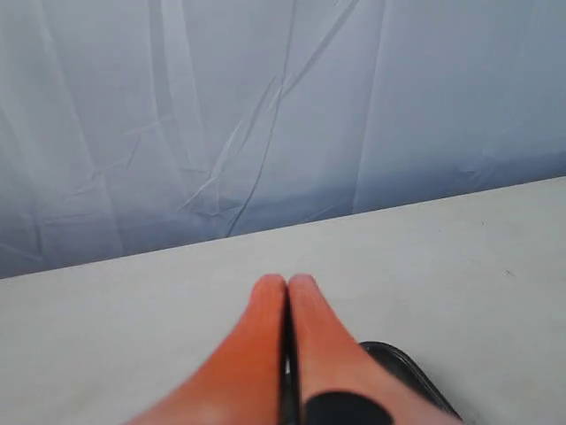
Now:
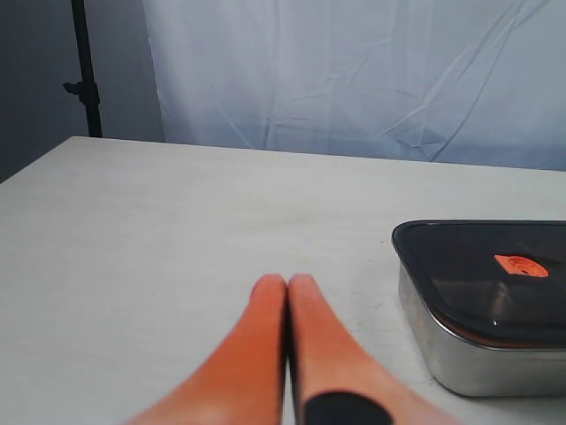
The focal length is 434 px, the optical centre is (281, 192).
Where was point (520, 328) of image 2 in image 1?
out of view
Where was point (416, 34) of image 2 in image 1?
[186, 116]
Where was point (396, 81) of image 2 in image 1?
[177, 161]
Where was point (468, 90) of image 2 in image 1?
[253, 157]
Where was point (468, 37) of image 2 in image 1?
[240, 111]
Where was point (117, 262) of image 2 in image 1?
out of view
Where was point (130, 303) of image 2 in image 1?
out of view
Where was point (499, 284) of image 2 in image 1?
out of view
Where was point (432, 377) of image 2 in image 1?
out of view
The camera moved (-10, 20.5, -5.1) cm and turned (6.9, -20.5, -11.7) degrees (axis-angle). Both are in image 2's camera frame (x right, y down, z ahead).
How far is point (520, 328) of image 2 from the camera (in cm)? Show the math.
Same point in image 1: out of view, so can't triangulate
Estimated depth ≈ 27.8 cm
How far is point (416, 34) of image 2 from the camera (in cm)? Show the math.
Same point in image 1: (186, 116)
Lens distortion: small
Without the rotation = (186, 116) rotated by (-6.9, 20.5, 11.7) degrees = (354, 168)
Disparity in y = 168 - 34 = 134 px
Pixels from centre = 168 - 192 = -24 px
Depth = (focal length · move down - pixels from centre · move ahead) / disparity = (434 · 20.5 - (-24) · (-5.1)) / 134 = (8897 - 122.4) / 134 = 8774.6 / 134 = 65.5 cm
